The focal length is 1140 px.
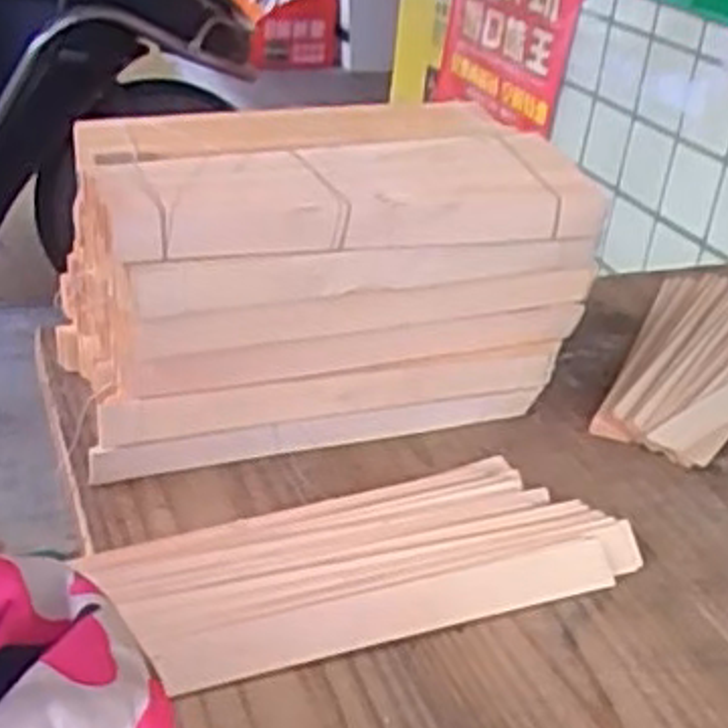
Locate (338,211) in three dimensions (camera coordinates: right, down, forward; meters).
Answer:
(-0.012, -0.073, 0.549)

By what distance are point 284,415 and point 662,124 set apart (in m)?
0.996

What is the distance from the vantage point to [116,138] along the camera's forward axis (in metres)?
0.619

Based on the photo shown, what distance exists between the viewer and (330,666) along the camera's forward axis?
1.500 ft

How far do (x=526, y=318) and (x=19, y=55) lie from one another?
3.531 feet

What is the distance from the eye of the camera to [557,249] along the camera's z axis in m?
0.602

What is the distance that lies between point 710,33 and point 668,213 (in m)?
0.212

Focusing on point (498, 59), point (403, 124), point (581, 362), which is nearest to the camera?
point (403, 124)

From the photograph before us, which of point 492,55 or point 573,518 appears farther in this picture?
point 492,55

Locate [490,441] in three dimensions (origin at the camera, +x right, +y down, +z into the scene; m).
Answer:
(0.069, 0.043, 0.623)

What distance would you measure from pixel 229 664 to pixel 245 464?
0.160 meters

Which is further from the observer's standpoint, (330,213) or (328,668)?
(330,213)

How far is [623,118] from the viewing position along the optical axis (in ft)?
4.957

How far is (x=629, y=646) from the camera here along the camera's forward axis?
0.480m

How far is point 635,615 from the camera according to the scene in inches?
19.60

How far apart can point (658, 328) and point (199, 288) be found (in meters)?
0.359

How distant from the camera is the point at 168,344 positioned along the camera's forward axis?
540 millimetres

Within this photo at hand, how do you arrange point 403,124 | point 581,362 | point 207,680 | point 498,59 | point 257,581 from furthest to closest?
point 498,59 > point 581,362 > point 403,124 > point 257,581 > point 207,680

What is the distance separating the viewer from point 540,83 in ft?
5.634

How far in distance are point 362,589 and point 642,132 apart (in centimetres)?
112.7

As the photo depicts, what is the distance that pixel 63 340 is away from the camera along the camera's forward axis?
0.671 m

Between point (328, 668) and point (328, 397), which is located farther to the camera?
point (328, 397)

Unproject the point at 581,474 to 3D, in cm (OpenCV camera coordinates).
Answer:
(11.4, 5.8, 59.8)
